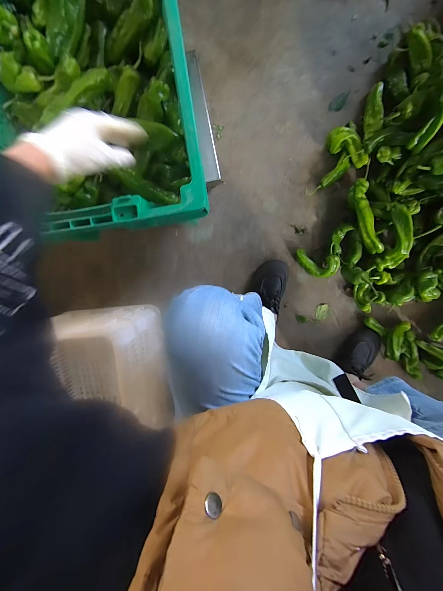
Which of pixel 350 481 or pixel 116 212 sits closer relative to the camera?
pixel 350 481

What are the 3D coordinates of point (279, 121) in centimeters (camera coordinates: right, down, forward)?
(16.4, -49.3, 66.5)

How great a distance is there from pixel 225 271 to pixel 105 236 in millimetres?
379

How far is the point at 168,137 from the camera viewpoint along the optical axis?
44.5cm

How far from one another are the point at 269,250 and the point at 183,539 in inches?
26.75

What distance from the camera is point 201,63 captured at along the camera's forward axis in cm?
65.0

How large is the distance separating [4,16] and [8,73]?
0.08 metres

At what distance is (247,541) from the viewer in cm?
11.4

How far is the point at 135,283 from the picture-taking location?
0.77m

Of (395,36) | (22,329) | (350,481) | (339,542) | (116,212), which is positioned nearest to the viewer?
(339,542)

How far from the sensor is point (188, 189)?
0.32 m

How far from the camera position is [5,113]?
0.45 m

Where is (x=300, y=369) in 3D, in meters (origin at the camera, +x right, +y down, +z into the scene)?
(0.183, 0.172, 0.545)

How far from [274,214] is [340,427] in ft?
1.98

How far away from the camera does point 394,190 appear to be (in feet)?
1.97

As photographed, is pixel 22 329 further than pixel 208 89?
No

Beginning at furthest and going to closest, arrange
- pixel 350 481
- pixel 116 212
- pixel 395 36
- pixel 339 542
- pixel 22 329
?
1. pixel 395 36
2. pixel 116 212
3. pixel 22 329
4. pixel 350 481
5. pixel 339 542

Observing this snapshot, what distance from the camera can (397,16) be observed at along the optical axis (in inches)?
23.80

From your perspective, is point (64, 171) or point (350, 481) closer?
point (350, 481)

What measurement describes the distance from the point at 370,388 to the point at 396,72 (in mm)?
817

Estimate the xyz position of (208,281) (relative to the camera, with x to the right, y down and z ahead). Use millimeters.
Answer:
(-43, -46, 751)

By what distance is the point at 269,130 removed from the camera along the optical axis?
67.1 centimetres

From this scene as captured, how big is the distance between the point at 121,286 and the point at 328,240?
661mm
